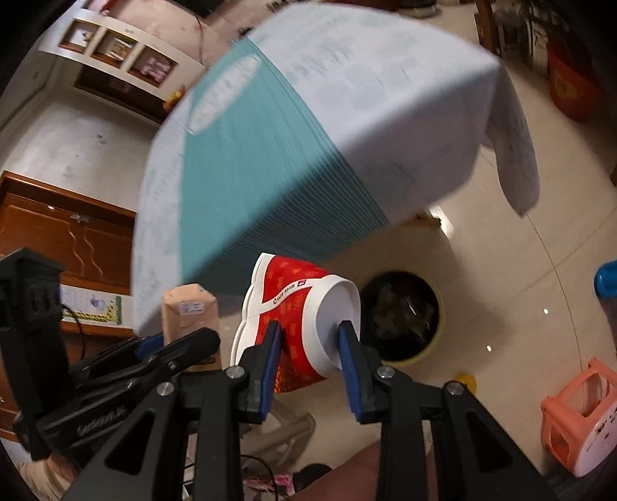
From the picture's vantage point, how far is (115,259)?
1640 mm

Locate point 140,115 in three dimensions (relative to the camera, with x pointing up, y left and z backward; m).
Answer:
(2.198, 2.465, -2.241)

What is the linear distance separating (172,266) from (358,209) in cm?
23.7

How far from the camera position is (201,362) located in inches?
4.93

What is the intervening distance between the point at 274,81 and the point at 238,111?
0.07 meters

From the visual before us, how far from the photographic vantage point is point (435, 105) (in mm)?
128

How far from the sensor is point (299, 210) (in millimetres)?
196

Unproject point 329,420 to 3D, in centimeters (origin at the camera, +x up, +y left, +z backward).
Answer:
(-59.6, -7.6, -76.4)

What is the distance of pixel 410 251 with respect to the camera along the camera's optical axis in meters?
0.71

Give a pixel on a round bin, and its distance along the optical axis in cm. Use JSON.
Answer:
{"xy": [401, 316], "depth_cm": 57.4}

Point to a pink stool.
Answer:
[579, 415]

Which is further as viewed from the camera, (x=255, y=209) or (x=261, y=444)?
(x=261, y=444)

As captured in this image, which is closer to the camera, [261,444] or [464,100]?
[464,100]

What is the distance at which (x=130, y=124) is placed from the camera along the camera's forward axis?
2.06 metres

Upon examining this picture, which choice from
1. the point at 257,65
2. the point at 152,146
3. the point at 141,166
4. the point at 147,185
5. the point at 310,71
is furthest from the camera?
the point at 141,166

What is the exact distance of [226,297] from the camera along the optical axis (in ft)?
0.97

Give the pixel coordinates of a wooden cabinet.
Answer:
[76,238]

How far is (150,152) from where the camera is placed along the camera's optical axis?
55.4cm

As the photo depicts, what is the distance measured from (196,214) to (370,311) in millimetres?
514

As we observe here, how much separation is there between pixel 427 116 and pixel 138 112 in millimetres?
3884
